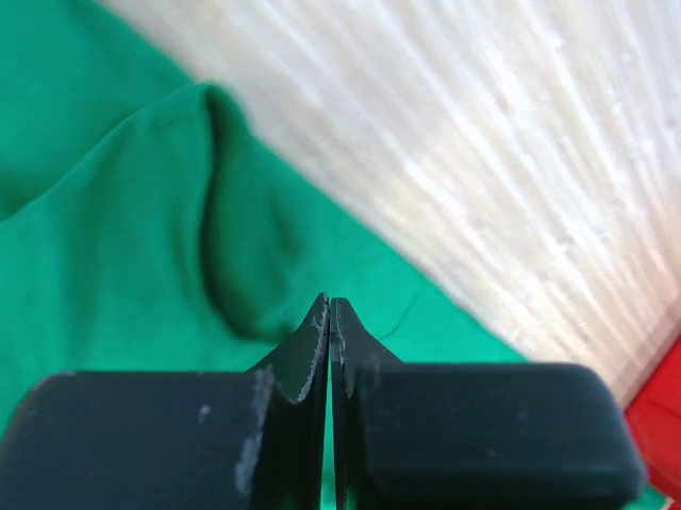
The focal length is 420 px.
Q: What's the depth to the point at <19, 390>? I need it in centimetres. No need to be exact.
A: 14
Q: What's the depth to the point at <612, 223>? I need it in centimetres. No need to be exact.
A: 28
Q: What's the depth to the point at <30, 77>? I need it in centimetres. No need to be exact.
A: 12
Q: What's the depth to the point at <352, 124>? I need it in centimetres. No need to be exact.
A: 17
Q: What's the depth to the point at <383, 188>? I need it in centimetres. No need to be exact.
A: 19
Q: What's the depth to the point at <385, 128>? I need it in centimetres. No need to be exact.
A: 18
